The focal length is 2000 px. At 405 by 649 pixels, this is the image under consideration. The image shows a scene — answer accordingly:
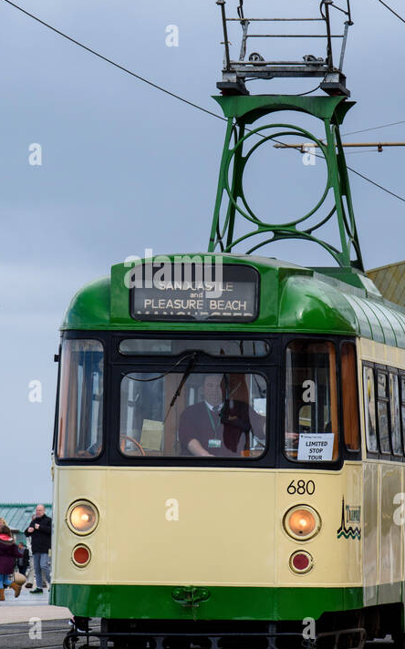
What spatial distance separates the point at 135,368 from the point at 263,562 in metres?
1.88

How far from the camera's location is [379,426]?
1714cm

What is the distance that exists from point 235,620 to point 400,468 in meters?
2.79

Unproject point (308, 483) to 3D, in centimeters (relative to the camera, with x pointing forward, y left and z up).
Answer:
(1607, -85, -128)

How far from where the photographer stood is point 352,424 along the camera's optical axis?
1632 cm

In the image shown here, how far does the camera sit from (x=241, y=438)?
1618cm

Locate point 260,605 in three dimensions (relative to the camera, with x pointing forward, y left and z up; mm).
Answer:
(15885, -460, -2235)

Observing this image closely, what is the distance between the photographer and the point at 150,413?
16.3 metres

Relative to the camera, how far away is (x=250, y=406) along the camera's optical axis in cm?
1621

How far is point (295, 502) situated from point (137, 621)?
178 centimetres

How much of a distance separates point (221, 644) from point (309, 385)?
274 cm

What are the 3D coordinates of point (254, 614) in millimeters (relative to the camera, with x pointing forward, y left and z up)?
(15877, -409, -2307)

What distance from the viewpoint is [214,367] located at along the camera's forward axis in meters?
16.2

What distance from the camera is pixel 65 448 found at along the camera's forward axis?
16.4 m

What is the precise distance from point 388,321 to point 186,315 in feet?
8.43

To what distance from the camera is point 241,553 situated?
52.4 feet

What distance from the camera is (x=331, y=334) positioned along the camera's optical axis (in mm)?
16315

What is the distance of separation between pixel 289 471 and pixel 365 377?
3.69 ft
